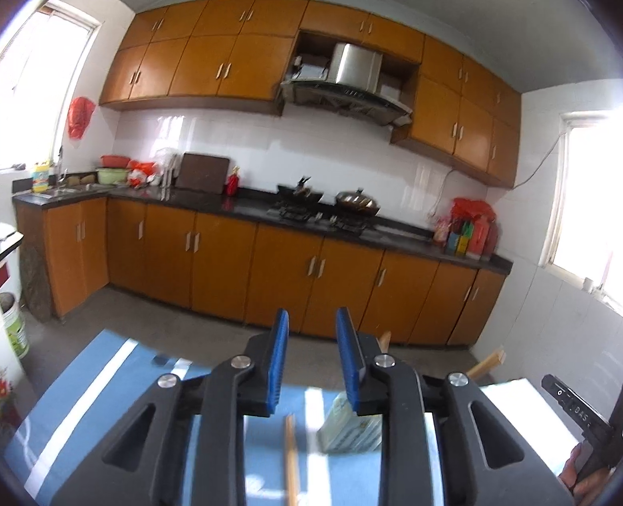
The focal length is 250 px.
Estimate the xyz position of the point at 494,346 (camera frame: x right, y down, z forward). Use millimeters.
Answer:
(1468, 741, 1457)

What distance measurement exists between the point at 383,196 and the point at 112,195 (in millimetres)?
2018

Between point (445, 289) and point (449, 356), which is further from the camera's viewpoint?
point (449, 356)

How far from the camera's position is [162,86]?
47.42 inches

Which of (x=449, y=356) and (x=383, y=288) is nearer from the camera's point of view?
(x=383, y=288)

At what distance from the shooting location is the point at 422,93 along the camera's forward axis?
4.299 ft

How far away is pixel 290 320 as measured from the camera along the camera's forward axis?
4.966 ft

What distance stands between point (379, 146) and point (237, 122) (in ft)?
3.705

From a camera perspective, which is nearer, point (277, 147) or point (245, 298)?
point (245, 298)

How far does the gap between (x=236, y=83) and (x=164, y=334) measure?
162.8cm

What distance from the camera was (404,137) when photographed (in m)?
1.489

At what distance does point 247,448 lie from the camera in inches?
10.69

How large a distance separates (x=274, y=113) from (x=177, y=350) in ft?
5.578

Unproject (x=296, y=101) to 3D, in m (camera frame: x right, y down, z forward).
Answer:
(-0.109, -1.124, 1.574)

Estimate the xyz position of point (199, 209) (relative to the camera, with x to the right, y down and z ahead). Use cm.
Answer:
(-63.7, -24.9, 128.2)

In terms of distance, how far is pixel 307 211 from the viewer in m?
1.568

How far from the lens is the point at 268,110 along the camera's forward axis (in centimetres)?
152.2

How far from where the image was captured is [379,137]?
5.708 ft

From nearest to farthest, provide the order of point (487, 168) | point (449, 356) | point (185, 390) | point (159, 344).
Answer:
point (185, 390) → point (159, 344) → point (487, 168) → point (449, 356)

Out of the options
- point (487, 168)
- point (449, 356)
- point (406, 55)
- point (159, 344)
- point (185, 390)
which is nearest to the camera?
point (185, 390)

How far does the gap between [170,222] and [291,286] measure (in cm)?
83.6

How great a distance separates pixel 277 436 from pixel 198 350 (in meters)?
1.097

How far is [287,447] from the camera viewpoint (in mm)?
290
